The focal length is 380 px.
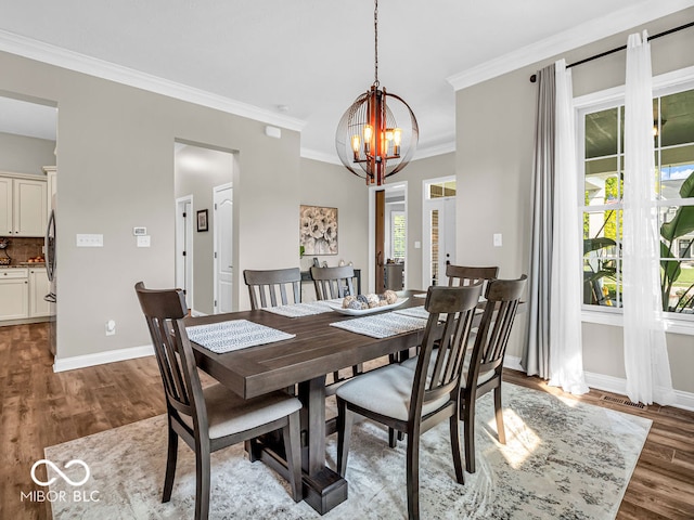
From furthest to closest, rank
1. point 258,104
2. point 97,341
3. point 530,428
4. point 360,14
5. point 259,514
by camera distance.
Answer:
point 258,104 > point 97,341 > point 360,14 > point 530,428 > point 259,514

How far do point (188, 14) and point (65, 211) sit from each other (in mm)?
2031

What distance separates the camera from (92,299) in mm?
3537

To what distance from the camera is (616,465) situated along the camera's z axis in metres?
1.91

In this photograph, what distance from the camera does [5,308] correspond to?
5.23 m

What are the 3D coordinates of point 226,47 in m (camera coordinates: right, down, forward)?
(-1.03, -1.82, 3.21)

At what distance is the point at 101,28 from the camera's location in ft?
9.60

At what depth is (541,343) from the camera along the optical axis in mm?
3111

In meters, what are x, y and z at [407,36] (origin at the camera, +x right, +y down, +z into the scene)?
(0.48, -1.79, 3.00)

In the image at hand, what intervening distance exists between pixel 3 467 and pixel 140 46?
3147 millimetres

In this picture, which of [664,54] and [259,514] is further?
[664,54]

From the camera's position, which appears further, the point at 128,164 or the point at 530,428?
the point at 128,164

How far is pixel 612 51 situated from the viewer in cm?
277

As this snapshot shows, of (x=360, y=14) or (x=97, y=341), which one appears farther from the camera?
(x=97, y=341)

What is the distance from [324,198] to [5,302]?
16.1ft

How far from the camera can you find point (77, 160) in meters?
3.42

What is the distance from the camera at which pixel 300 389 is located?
172 centimetres

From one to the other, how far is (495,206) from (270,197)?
8.87 ft

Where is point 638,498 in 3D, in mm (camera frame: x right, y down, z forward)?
(1285, 1055, 1656)

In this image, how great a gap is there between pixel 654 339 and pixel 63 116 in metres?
5.06

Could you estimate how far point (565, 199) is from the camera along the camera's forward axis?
299 cm

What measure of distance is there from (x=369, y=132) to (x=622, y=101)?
2.12 m

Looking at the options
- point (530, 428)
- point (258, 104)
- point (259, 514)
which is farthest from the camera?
point (258, 104)
